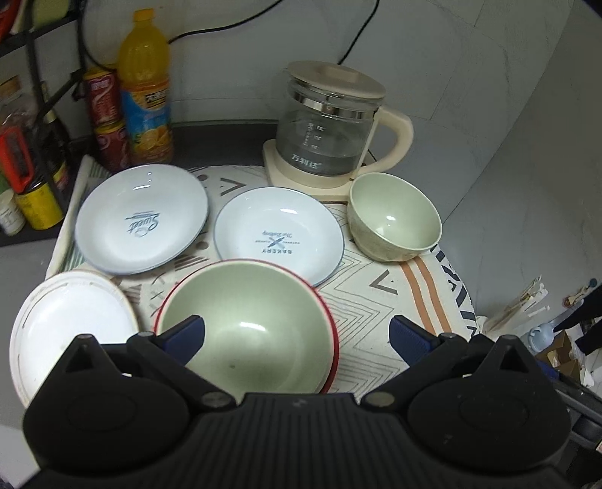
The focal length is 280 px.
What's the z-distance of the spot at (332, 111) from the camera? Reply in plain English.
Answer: Its depth is about 33.4 centimeters.
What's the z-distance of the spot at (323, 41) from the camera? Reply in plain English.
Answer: Its depth is about 39.1 centimeters.
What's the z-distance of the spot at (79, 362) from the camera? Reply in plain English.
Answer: Its depth is about 6.7 centimeters.
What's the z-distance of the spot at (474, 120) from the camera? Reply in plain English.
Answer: Its depth is about 61.8 centimeters.
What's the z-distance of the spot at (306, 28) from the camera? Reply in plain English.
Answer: Its depth is about 36.3 centimeters.
